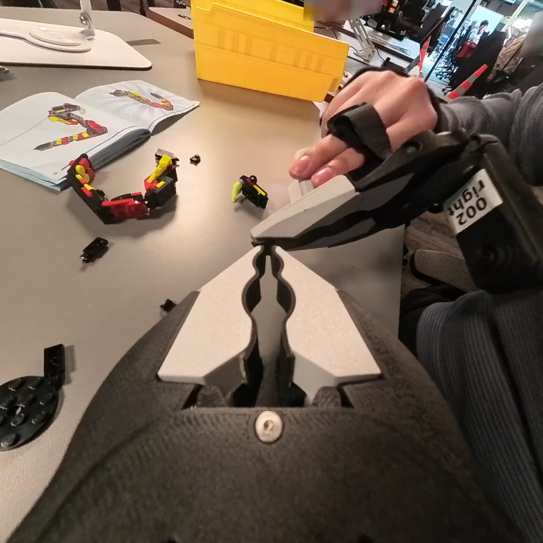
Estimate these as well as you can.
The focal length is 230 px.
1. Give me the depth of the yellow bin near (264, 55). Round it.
~41 cm
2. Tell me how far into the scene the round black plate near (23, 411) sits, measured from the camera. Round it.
~11 cm
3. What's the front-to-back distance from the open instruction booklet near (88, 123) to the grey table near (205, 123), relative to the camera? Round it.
~9 cm
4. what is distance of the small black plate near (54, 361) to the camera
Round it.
~13 cm
